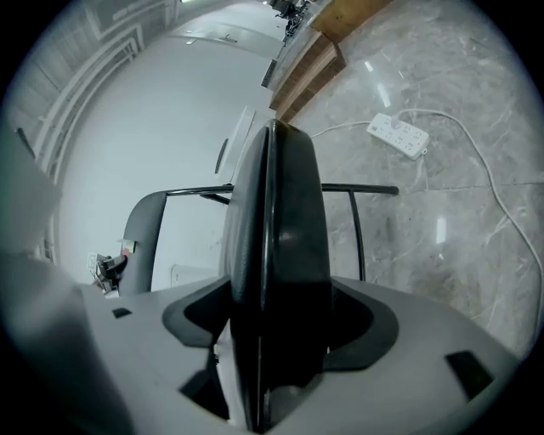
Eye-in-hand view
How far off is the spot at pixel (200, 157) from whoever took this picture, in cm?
109.4
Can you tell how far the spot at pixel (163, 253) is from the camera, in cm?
95.2
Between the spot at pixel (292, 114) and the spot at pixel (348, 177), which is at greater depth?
spot at pixel (292, 114)
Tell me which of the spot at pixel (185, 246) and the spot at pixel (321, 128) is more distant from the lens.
spot at pixel (185, 246)
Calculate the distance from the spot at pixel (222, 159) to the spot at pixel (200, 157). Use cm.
45.8
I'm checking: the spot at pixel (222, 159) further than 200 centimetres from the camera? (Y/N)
N.
